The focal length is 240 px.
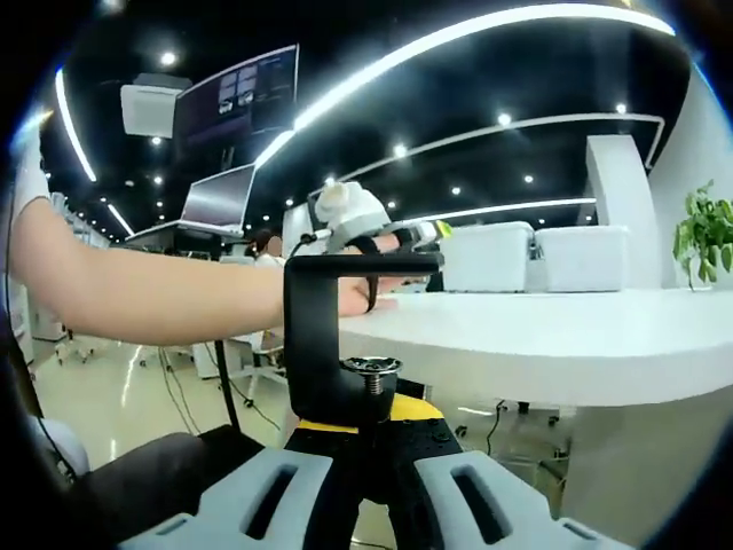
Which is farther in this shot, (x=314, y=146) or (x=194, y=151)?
(x=314, y=146)

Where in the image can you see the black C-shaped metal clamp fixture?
(332, 344)

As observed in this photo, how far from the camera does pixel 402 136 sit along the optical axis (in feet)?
9.994

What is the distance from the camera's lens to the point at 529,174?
344.1cm

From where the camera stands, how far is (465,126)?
8.664ft

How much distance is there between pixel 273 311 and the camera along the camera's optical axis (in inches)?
7.62

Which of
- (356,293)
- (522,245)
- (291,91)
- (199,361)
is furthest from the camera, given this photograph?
(199,361)

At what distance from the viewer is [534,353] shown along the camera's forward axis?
9.1 centimetres

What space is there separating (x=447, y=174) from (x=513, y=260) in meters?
3.656

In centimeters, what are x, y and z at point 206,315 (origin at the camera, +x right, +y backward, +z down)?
(-13.1, -15.0, 3.0)

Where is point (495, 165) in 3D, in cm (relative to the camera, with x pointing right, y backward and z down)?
(200.4, -345.0, -187.9)

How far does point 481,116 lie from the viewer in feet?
7.795

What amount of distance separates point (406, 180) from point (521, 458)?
4.440m

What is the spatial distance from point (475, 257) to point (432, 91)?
92.56 inches

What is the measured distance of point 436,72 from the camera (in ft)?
5.965

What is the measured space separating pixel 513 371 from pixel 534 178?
4.767 m

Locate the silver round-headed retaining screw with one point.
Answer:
(370, 368)

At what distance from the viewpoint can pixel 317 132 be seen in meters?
2.906

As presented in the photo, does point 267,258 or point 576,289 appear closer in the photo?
point 576,289

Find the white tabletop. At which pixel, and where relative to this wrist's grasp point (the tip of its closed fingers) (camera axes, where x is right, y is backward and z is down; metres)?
(550, 332), offset (0.107, -0.003, -0.016)
